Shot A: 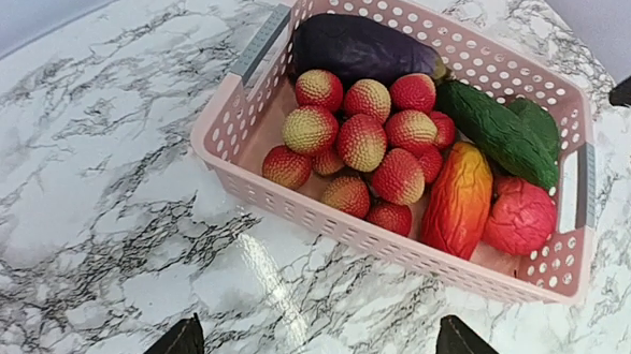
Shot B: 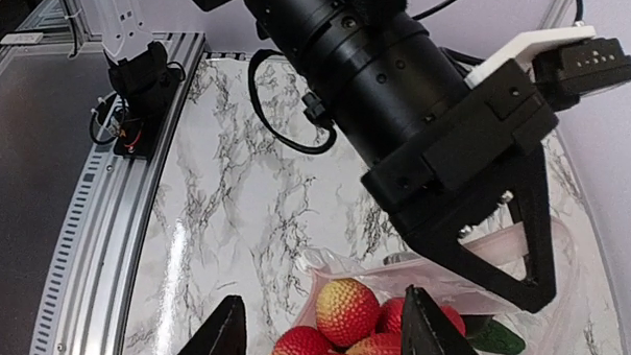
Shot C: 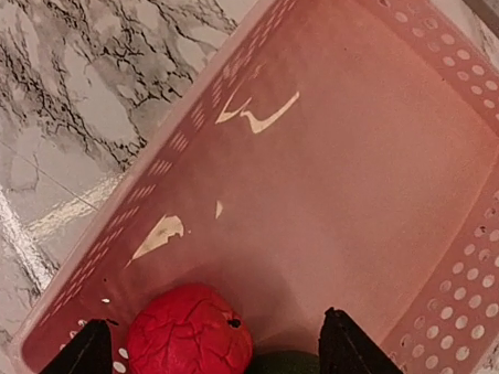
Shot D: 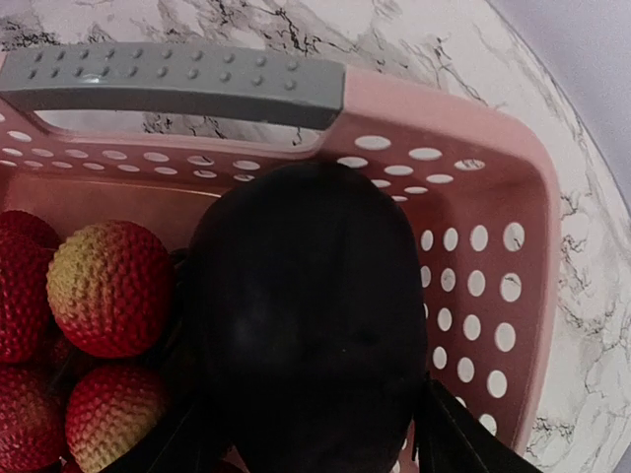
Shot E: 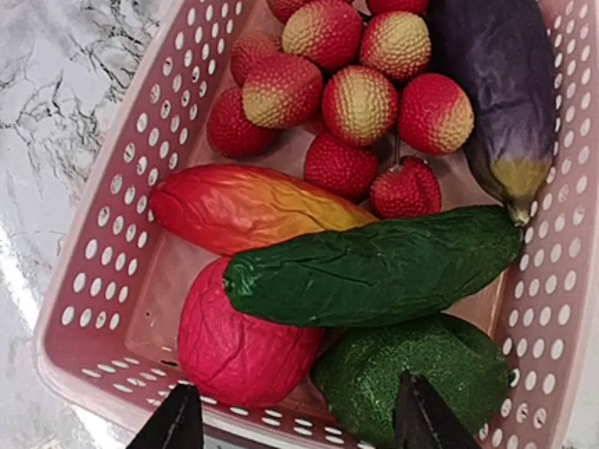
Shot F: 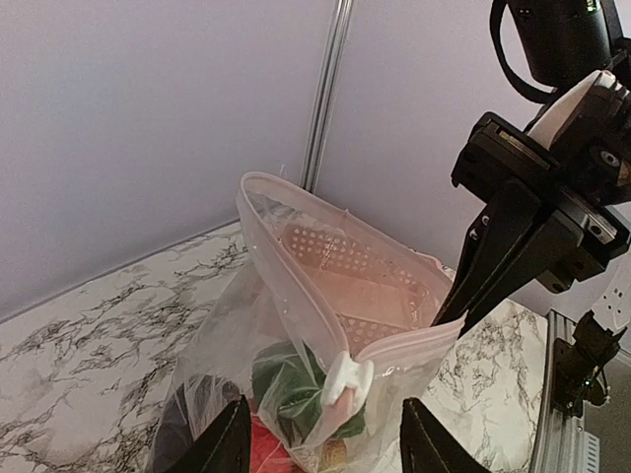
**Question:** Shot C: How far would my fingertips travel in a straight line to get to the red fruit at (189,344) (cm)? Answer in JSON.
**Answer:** {"value_cm": 8.2}

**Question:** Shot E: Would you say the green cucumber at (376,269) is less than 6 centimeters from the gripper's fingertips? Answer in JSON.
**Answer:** {"value": false}

